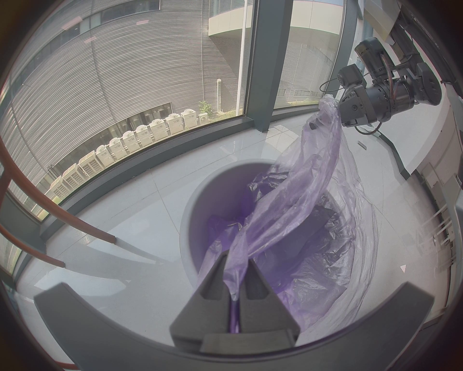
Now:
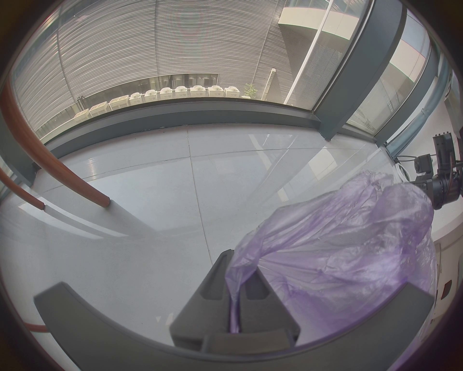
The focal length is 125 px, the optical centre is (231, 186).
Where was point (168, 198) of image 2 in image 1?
[154, 223]
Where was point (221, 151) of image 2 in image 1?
[178, 179]
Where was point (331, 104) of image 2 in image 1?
[256, 102]
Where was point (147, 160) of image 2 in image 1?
[132, 204]
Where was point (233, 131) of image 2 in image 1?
[183, 160]
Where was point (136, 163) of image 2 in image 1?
[126, 209]
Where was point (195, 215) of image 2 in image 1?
[174, 227]
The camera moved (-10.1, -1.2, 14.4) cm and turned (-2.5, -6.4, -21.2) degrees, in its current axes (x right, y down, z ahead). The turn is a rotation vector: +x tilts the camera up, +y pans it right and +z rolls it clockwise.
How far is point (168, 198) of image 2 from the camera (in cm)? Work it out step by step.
Match in image 1: (154, 223)
Lens distortion: too large to triangulate
Depth by eye ≈ 25.5 cm
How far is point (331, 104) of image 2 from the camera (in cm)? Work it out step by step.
Match in image 1: (256, 102)
Lens distortion: too large to triangulate
Depth by eye ≈ 42.7 cm
